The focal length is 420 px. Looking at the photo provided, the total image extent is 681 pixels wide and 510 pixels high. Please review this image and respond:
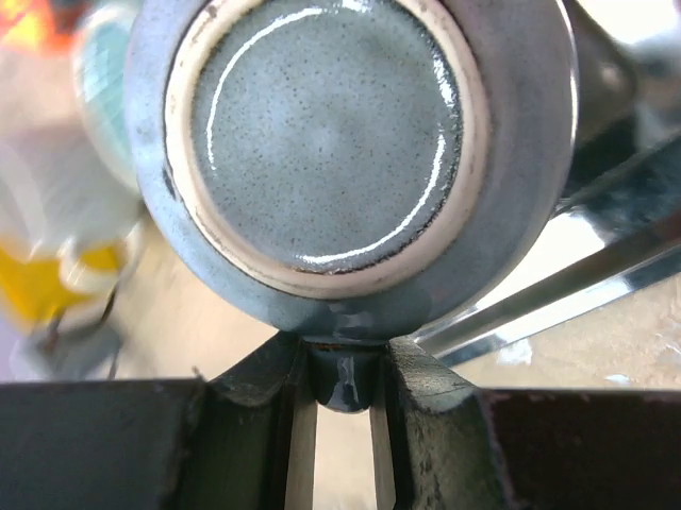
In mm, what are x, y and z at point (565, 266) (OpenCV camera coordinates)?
(99, 2, 189)

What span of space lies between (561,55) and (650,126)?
0.379 feet

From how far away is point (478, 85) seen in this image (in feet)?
0.226

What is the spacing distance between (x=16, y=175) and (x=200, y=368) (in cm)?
22.9

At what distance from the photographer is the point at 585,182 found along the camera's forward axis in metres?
0.172

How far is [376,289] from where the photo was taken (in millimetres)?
83

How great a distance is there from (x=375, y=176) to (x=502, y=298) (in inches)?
6.23

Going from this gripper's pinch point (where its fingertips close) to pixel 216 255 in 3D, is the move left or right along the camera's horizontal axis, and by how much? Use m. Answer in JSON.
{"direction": "left", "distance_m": 0.026}

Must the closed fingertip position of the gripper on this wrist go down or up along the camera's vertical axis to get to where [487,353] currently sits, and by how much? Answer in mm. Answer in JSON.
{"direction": "down", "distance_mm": 33}

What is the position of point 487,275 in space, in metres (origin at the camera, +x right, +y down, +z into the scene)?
(0.027, 0.003, 0.081)

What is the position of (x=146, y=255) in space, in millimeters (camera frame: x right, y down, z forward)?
(-186, -5, 383)

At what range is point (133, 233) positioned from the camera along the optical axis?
0.374 m

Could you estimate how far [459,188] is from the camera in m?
0.074

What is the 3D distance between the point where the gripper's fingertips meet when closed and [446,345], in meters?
0.106

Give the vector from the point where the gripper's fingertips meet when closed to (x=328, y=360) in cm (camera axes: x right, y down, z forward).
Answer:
(-0.4, 0.7, -4.6)

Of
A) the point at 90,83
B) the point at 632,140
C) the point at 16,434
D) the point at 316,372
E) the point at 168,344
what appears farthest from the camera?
the point at 168,344

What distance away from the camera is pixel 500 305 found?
8.37 inches

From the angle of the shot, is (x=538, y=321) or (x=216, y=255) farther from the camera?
(x=538, y=321)

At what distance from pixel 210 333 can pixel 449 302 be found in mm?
332

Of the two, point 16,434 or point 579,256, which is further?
point 579,256

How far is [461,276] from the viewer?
81mm

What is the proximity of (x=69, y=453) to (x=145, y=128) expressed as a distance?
6.8 centimetres

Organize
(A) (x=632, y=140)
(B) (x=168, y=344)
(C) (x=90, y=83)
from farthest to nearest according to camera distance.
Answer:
(B) (x=168, y=344)
(C) (x=90, y=83)
(A) (x=632, y=140)

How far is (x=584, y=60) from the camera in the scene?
0.511 feet

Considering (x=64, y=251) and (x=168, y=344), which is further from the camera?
(x=168, y=344)

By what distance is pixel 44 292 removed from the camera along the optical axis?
1.144 ft

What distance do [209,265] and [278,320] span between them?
0.067 ft
